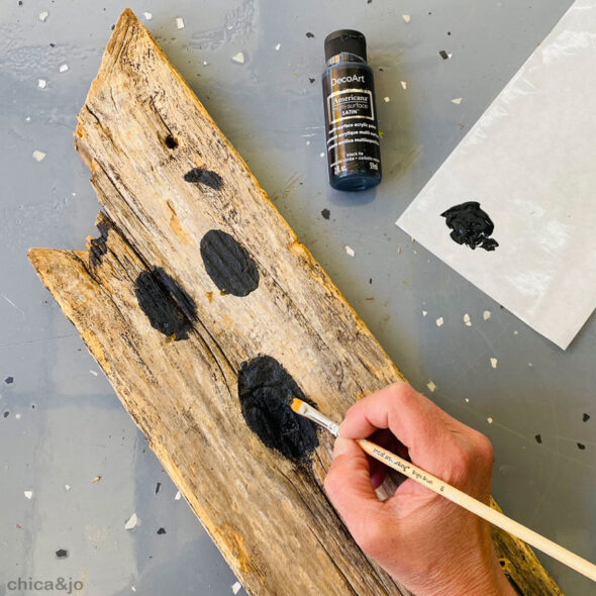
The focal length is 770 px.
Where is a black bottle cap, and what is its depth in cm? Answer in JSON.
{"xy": [345, 43], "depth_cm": 52.8}
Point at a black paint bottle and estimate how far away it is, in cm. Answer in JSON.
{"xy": [350, 114], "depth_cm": 52.6}
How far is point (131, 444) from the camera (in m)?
0.547
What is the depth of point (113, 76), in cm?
51.7
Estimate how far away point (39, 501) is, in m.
0.545
